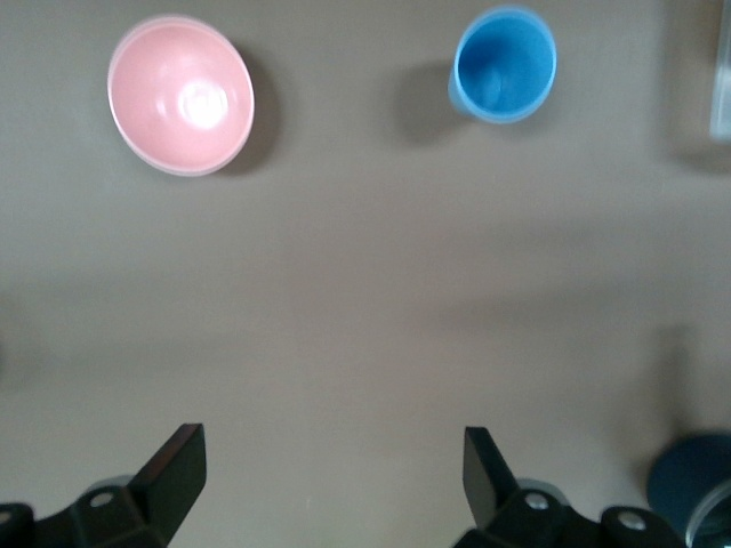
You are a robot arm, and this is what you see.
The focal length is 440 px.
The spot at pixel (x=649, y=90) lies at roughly 46.3cm from the camera.
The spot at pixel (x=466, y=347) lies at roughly 53.4cm from the camera.
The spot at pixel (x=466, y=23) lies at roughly 44.7cm from the camera.
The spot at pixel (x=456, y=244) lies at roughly 50.3cm from the camera.
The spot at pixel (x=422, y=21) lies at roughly 44.6cm from the camera.
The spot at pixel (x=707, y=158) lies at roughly 48.0cm from the camera.
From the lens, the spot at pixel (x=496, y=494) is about 11.3cm away.
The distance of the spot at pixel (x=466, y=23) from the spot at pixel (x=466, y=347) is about 35.6cm.
